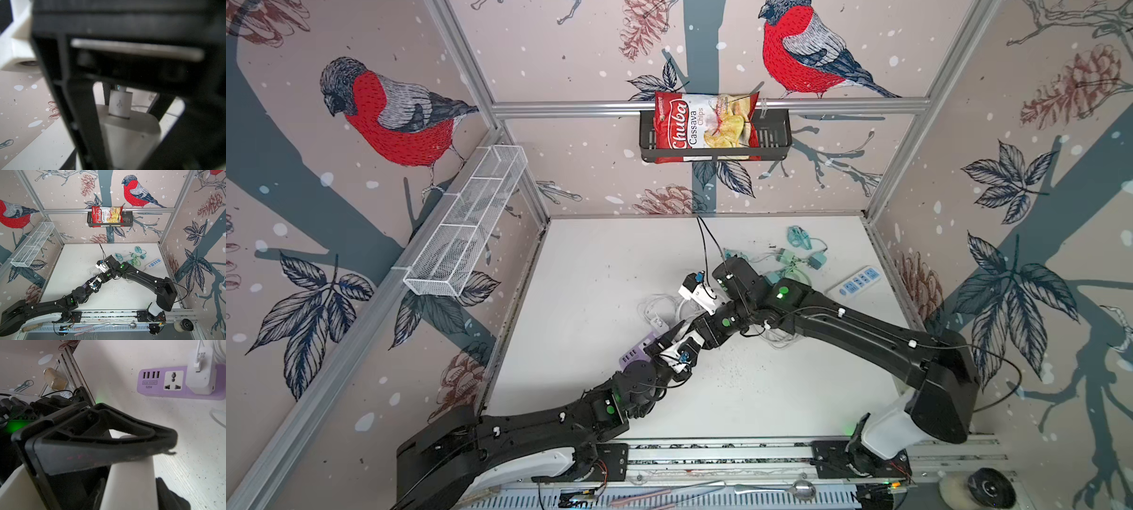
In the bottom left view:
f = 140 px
Input: How far must you still advance to be level with the purple power strip @ [181, 382] in centimetres?
Output: ~16.9 centimetres
Input: You're looking through the wrist camera. How would you move to aim straight at the purple power strip @ [181, 382] in centimetres?
Output: 9.2 centimetres right, then 1.6 centimetres up
